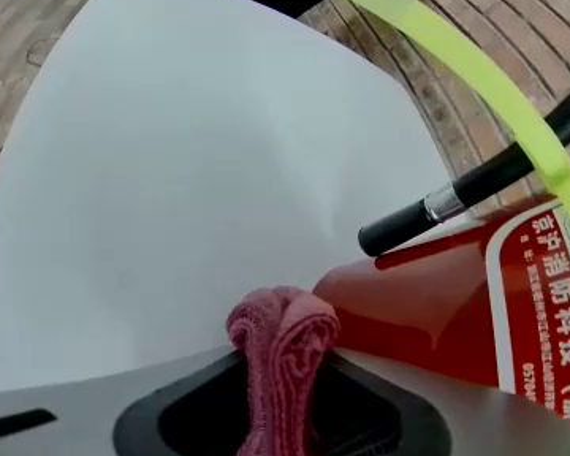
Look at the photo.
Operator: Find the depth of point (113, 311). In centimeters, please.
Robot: Around 10.2 centimeters
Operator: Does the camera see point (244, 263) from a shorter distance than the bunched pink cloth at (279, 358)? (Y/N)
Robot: N
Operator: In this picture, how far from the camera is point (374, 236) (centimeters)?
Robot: Around 13.3 centimeters
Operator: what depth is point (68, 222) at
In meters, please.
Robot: Around 0.102 meters
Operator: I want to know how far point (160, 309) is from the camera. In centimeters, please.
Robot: Around 11.4 centimeters
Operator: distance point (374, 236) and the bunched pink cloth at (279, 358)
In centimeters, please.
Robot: Around 8.6 centimeters
